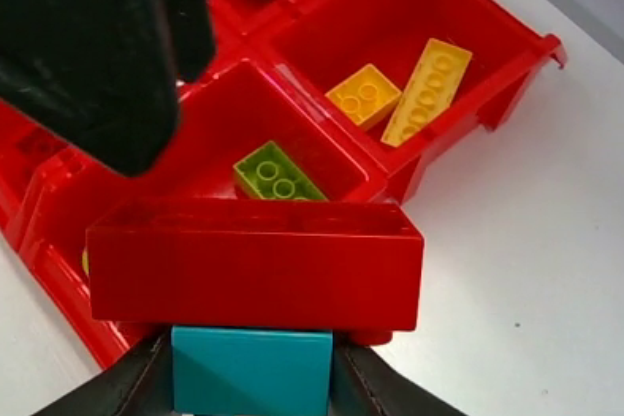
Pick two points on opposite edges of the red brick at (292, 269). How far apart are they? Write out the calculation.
True size ~ 6.2 cm
Endpoints: (90, 263), (421, 273)
Apparent size = sqrt((421 - 90)**2 + (273 - 263)**2) = 331 px
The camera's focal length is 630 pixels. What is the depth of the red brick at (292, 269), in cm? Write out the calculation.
Distance = focal length * true size / apparent size = 630 * 6.2 / 331 = 11.8 cm
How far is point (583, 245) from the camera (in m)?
0.39
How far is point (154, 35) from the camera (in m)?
0.08
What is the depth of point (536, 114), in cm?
43.0
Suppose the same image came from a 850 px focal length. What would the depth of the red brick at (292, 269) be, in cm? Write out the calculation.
Distance = focal length * true size / apparent size = 850 * 6.2 / 331 = 15.9 cm
